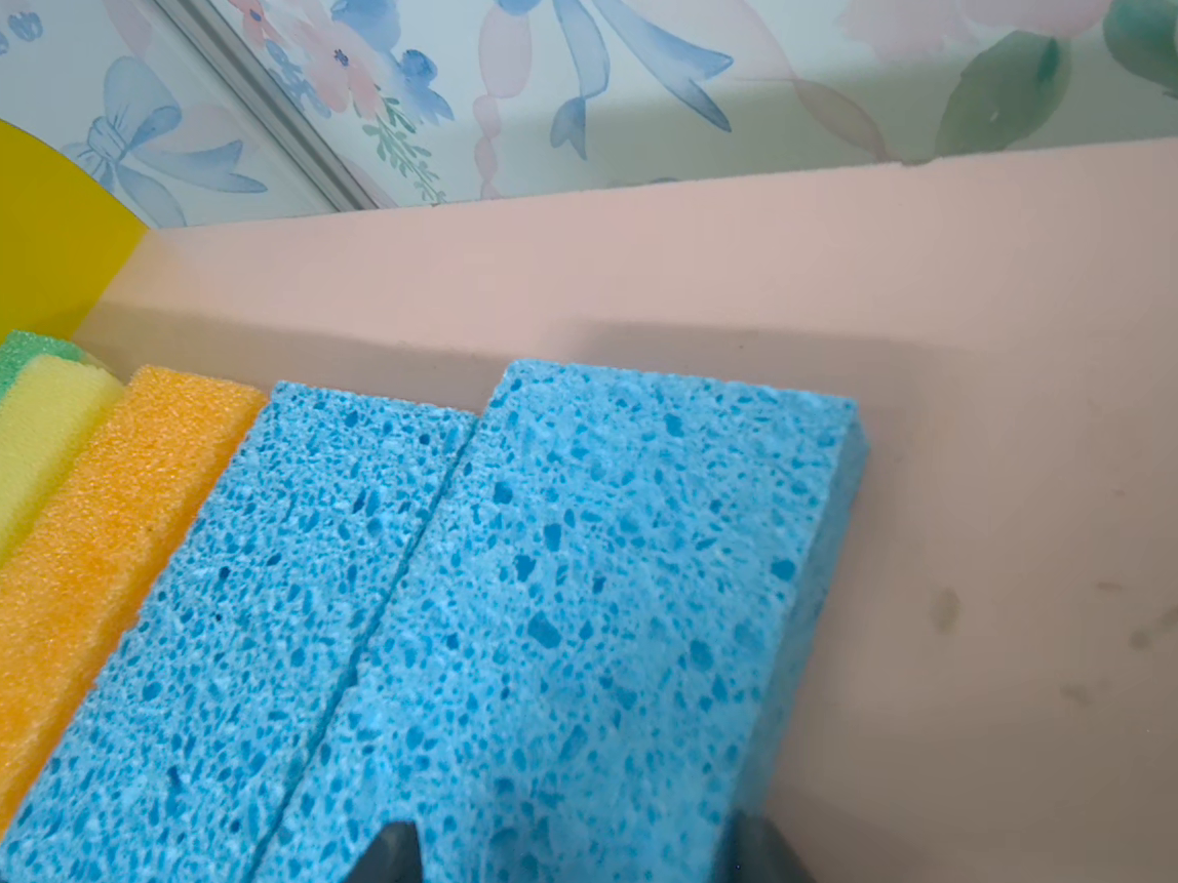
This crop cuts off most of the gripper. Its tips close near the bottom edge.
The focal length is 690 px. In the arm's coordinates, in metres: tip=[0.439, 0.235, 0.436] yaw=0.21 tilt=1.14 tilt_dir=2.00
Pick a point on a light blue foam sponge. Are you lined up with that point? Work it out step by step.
Light blue foam sponge: at (582, 661)
Where the gripper would land if it went straight down: (573, 859)
Error right in the picture ≈ 0.002 m
Error up in the picture ≈ 0.026 m
Picture right, in the arm's axes = (cos(yaw), sin(yaw)) = (cos(0.21), sin(0.21)) = (0.978, 0.208)
Picture up, in the arm's axes = (-sin(yaw), cos(yaw)) = (-0.208, 0.978)
Move = error right · picture right + error up · picture up = 0.002 · (0.978, 0.208) + 0.026 · (-0.208, 0.978) = (-0.003, 0.026) m
Target = tip + move = (0.439, 0.235) + (-0.003, 0.026) = (0.436, 0.261) m
Distance to move = √((-0.003)² + 0.026²) = 0.026 m
Lined up (within 0.02 m)? 0.026 ≥ 0.02, so no
